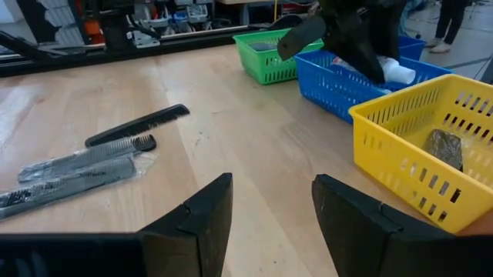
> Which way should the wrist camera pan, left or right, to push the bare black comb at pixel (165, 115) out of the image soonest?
right
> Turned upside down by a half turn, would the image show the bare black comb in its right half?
yes
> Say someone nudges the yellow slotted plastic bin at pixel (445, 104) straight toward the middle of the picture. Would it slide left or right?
left
